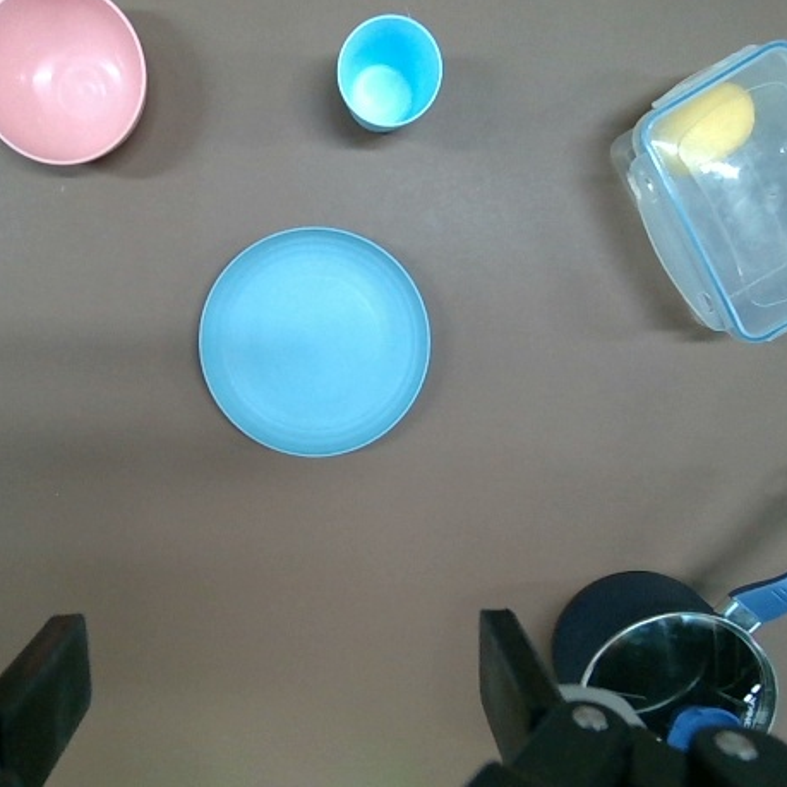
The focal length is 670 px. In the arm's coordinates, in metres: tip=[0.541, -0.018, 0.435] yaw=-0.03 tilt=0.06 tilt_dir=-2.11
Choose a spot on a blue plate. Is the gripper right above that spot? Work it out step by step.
Blue plate: at (316, 342)
Where the gripper would land: (326, 364)
Gap right in the image ≈ -0.009 m
Gap up in the image ≈ 0.020 m
Image right, in the arm's axes = (cos(yaw), sin(yaw)) = (cos(-0.03), sin(-0.03)) = (1.000, -0.030)
Image up, in the arm's axes = (-sin(yaw), cos(yaw)) = (0.030, 1.000)
Move = gap right * image right + gap up * image up = -0.009 * (1.000, -0.030) + 0.020 * (0.030, 1.000) = (-0.008, 0.020) m
New position = tip + move = (0.541, -0.018) + (-0.008, 0.020) = (0.533, 0.002) m
Length of the move = sqrt((-0.008)^2 + 0.020^2) = 0.022 m
Lined up (within 0.02 m)? 0.022 >= 0.02, so no
